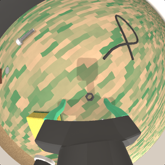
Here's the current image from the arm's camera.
Input: Quick sanity check: the spot at pixel (127, 70) more than 9 inches out from the camera? True or false?
Output: false
Input: How far apart are the spot at pixel (62, 69) and the bolt at (19, 40) in real space, point to point? A rough figure will do.
Output: 6 inches
Input: For this image, determine the depth of the nut at (92, 97). A rough figure will do.
Output: 6 inches
